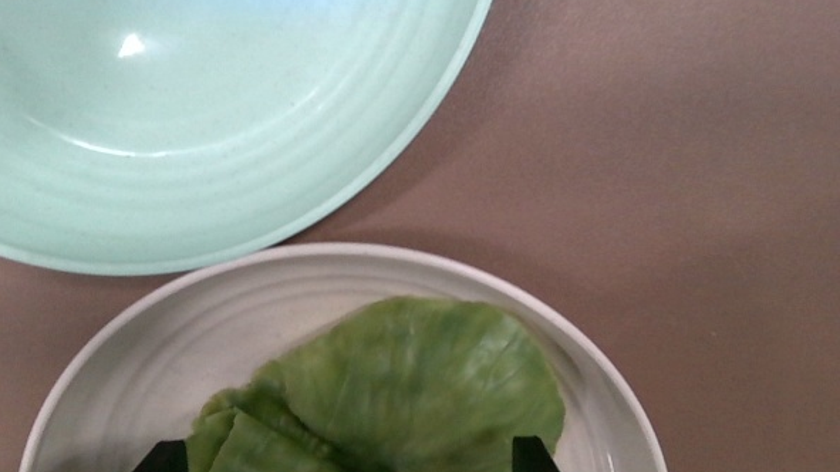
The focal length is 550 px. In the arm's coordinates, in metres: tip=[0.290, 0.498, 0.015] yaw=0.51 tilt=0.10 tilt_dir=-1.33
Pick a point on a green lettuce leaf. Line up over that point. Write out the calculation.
Green lettuce leaf: pixel (385, 428)
Spot straight below the gripper: (352, 445)
Gap right in the image: about 0.010 m
Gap up in the image: about 0.012 m
Image right, in the arm's axes = (cos(yaw), sin(yaw)) = (cos(0.51), sin(0.51)) = (0.873, 0.488)
Image up, in the arm's axes = (-sin(yaw), cos(yaw)) = (-0.488, 0.873)
Move = gap right * image right + gap up * image up = 0.010 * (0.873, 0.488) + 0.012 * (-0.488, 0.873) = (0.003, 0.015) m
Target = tip + move = (0.290, 0.498) + (0.003, 0.015) = (0.293, 0.513) m
Length of the move = sqrt(0.003^2 + 0.015^2) = 0.015 m
Lined up before moving (within 0.02 m)? 0.015 < 0.02, so yes
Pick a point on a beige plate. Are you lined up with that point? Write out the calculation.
Beige plate: pixel (145, 371)
Spot straight below the gripper: (352, 445)
Gap right in the image: about -0.062 m
Gap up in the image: about 0.023 m
Image right, in the arm's axes = (cos(yaw), sin(yaw)) = (cos(0.51), sin(0.51)) = (0.873, 0.488)
Image up, in the arm's axes = (-sin(yaw), cos(yaw)) = (-0.488, 0.873)
Move = gap right * image right + gap up * image up = -0.062 * (0.873, 0.488) + 0.023 * (-0.488, 0.873) = (-0.065, -0.010) m
Target = tip + move = (0.290, 0.498) + (-0.065, -0.010) = (0.225, 0.488) m
Length of the move = sqrt((-0.065)^2 + (-0.010)^2) = 0.066 m
Lined up (within 0.02 m)? 0.066 >= 0.02, so no
